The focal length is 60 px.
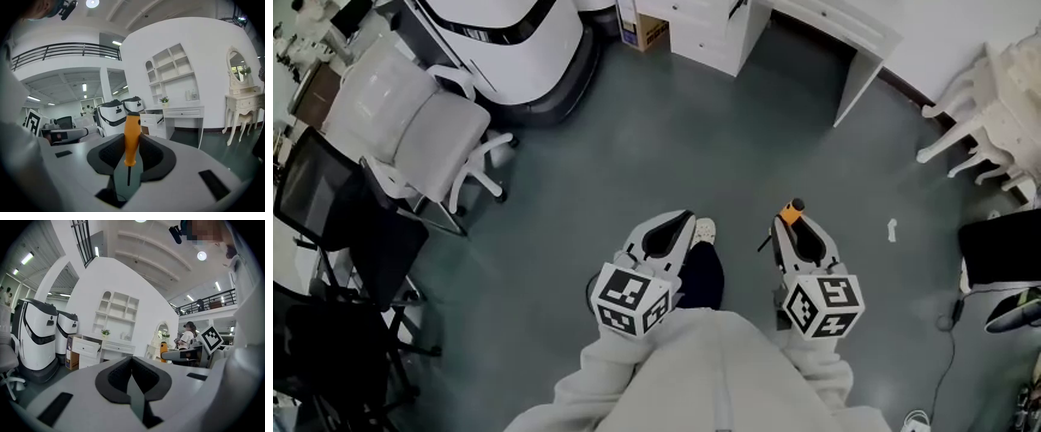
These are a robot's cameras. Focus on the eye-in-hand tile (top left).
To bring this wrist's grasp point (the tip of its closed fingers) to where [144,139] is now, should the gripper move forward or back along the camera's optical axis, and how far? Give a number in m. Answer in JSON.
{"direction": "back", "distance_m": 0.021}

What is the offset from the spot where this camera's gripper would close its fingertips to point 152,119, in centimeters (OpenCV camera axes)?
(28.9, 15.8, 76.2)

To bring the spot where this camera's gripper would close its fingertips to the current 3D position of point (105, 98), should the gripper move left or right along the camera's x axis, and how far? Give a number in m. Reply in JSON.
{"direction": "left", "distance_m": 0.889}

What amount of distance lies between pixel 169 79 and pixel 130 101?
1.045 meters

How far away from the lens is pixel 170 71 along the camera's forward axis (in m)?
1.206

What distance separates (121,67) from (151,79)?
1.678 meters

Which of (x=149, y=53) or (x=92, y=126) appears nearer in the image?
(x=92, y=126)

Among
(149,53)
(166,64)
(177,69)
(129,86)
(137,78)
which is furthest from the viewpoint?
(129,86)

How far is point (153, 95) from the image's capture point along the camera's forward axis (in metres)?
1.451

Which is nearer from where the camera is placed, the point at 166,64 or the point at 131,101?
the point at 166,64

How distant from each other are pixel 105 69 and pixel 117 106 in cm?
160.4

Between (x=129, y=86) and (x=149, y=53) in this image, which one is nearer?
(x=149, y=53)

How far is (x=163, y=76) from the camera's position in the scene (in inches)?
54.04

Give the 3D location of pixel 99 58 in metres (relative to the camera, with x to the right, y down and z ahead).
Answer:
(-1.190, -1.687, 1.807)

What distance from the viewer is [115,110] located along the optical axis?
1237 mm

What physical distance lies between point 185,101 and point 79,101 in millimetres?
6825

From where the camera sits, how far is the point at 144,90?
6.244 feet

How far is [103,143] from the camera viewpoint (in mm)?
63

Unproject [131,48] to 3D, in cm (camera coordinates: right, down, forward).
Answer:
(-5.5, -209.6, 185.9)

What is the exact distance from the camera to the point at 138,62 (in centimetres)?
180.5

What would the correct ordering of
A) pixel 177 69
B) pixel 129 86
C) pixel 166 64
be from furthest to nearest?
pixel 129 86
pixel 166 64
pixel 177 69

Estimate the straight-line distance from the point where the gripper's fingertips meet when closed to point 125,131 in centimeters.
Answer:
1.4

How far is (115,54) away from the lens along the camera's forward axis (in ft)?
7.931

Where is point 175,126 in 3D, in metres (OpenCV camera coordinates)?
(1.094, 0.561, 1.396)

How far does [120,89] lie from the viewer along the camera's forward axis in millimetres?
5219

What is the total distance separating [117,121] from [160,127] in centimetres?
84.5

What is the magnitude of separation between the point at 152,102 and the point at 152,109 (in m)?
0.713
